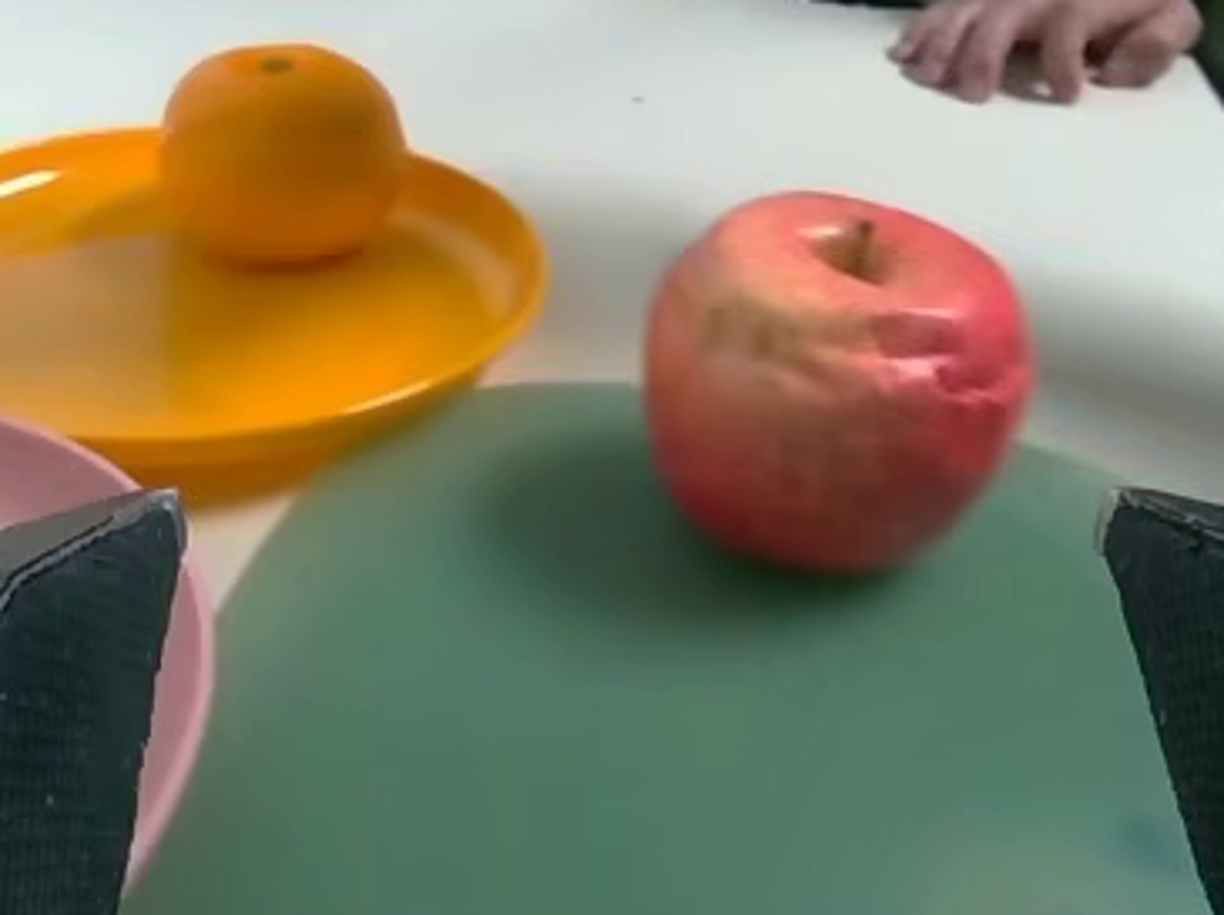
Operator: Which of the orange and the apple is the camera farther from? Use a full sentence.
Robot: Of the orange and the apple, the one sitting further away is the orange.
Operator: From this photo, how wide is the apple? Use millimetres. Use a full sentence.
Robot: To fit around the apple, the fingers should spread 75 mm.
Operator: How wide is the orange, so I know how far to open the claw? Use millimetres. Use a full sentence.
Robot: Measured across, the orange comes to 72 mm.
